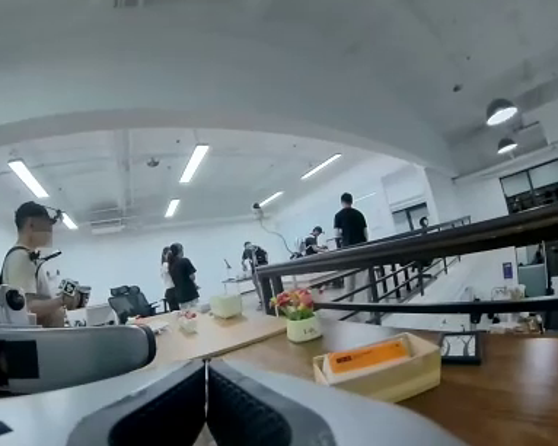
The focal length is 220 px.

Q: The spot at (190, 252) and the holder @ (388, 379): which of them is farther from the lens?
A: spot at (190, 252)
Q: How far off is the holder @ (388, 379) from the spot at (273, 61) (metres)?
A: 2.55
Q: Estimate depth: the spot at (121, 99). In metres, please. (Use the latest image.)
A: 1.16
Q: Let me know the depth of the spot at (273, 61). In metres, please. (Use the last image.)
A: 2.07
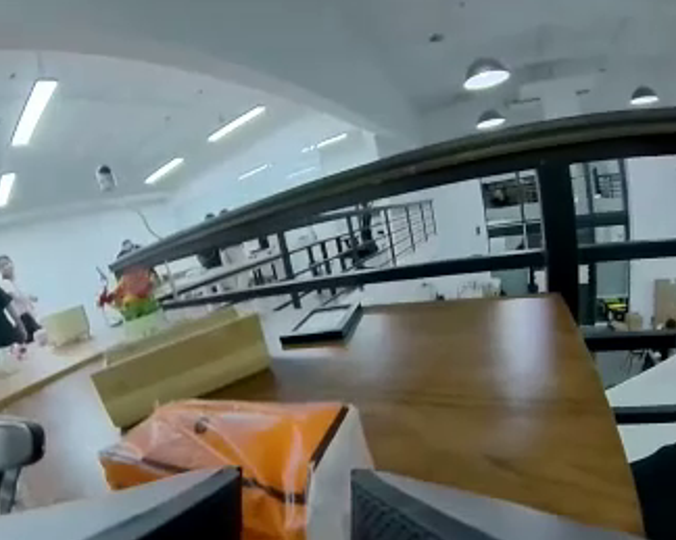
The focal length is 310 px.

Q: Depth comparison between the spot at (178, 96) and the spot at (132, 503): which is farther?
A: spot at (178, 96)
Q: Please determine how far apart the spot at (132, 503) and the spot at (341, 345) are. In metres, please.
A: 0.41
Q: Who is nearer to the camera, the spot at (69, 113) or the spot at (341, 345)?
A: spot at (341, 345)
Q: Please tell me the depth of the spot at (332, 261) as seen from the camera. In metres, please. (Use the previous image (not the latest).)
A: 0.98
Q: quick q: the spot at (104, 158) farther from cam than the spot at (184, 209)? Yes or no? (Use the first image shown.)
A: no
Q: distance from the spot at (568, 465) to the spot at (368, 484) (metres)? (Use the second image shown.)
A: 0.18
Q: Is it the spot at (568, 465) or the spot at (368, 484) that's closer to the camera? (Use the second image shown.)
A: spot at (368, 484)
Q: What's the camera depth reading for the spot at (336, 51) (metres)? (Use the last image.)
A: 3.25
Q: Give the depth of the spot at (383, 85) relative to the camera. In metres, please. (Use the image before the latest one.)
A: 3.19
